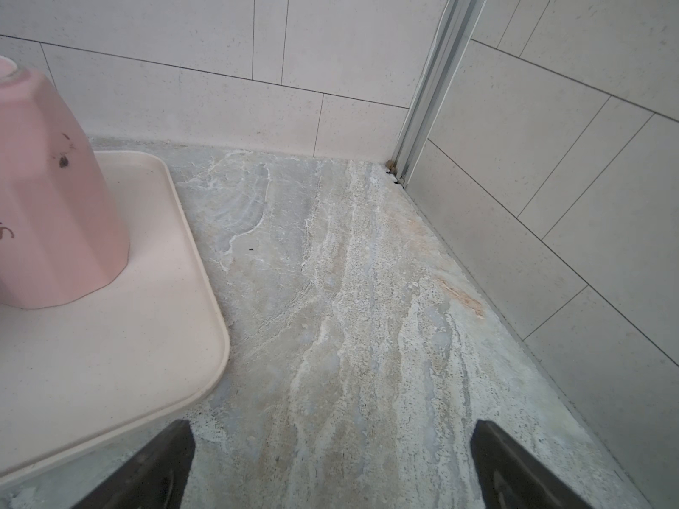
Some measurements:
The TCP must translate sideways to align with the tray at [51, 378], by sixteen centimetres left.
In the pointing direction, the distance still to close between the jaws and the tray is five centimetres.
